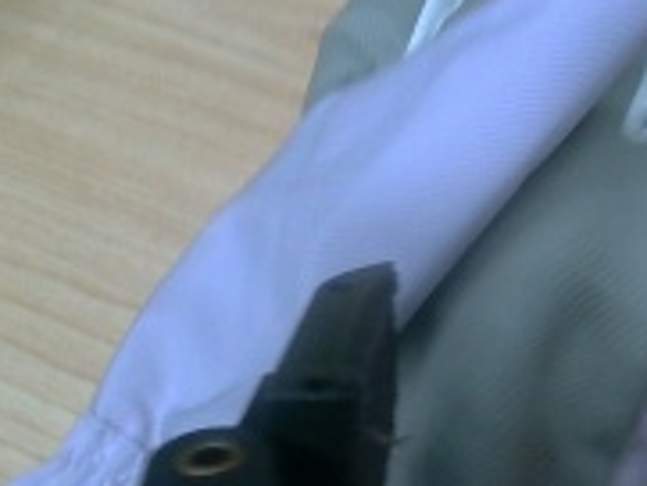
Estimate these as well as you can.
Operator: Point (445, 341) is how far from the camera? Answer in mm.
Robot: 114
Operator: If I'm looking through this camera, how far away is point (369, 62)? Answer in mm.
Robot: 187
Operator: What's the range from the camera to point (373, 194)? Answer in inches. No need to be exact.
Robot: 5
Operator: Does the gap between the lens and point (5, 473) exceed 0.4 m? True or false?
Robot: false
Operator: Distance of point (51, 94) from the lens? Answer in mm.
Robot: 243
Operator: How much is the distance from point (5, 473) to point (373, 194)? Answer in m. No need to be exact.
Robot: 0.11
